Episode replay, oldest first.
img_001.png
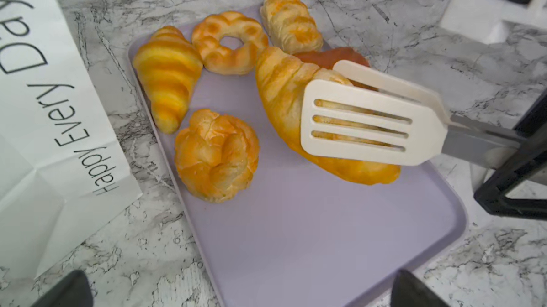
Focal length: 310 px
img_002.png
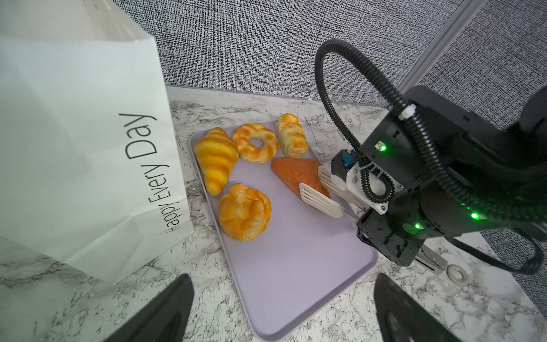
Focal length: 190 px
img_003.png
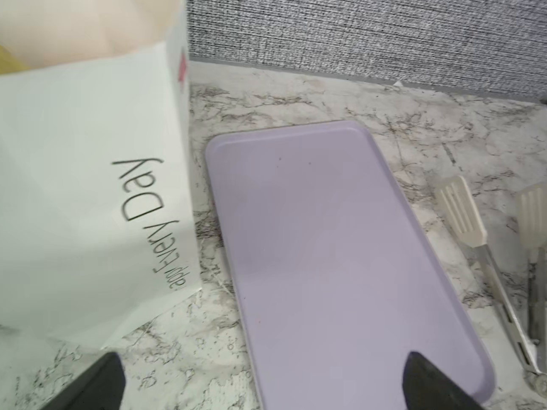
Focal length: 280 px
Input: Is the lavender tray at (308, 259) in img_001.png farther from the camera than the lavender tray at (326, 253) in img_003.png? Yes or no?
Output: no
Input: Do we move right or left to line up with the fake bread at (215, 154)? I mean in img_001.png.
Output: left
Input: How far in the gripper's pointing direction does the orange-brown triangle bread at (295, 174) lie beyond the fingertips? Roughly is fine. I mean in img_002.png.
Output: 29 cm
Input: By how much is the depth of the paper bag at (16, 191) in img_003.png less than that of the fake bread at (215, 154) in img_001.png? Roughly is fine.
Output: 19 cm
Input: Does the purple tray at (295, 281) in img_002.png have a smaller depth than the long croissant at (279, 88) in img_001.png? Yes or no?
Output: no
